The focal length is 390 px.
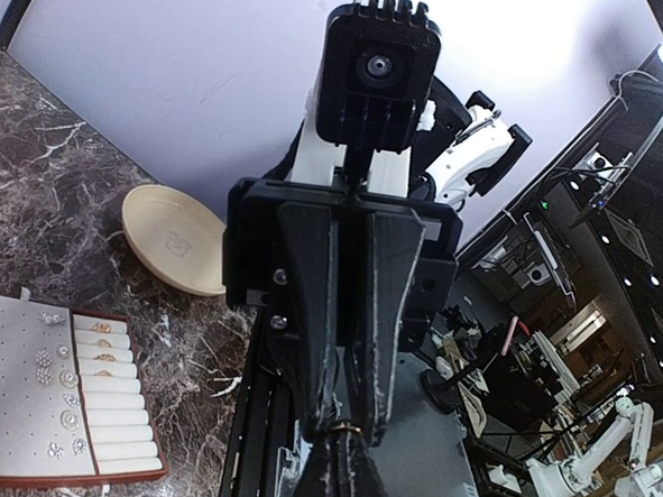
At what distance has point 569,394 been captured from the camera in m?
3.551

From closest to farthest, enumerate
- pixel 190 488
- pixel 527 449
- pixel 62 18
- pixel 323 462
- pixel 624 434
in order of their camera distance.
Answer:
pixel 323 462 → pixel 190 488 → pixel 62 18 → pixel 624 434 → pixel 527 449

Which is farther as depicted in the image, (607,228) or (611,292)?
(611,292)

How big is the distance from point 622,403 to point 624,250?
11.508 ft

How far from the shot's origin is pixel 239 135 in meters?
0.635

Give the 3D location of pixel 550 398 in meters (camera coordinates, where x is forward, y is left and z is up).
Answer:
(3.057, -2.070, -1.423)

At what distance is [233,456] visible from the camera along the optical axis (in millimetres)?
332

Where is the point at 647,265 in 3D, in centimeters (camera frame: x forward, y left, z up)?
(292.8, -314.0, -17.2)

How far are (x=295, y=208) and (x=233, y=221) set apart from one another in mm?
28

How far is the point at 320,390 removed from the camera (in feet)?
0.309

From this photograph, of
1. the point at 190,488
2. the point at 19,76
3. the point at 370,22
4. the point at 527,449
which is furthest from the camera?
the point at 527,449

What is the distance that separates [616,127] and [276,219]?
2.607 feet

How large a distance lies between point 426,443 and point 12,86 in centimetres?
90.7

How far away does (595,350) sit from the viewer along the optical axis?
3.796 metres

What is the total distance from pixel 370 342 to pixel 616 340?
511.9 centimetres

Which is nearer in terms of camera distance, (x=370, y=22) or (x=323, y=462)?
(x=323, y=462)

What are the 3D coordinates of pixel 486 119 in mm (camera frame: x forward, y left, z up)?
(400, -177, 147)

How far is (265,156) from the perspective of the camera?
0.652m

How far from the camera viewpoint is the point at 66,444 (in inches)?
7.99

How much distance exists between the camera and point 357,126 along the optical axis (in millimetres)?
125

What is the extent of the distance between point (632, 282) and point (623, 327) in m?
0.765

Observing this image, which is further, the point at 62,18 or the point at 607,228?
the point at 607,228

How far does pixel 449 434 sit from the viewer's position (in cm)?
67.2
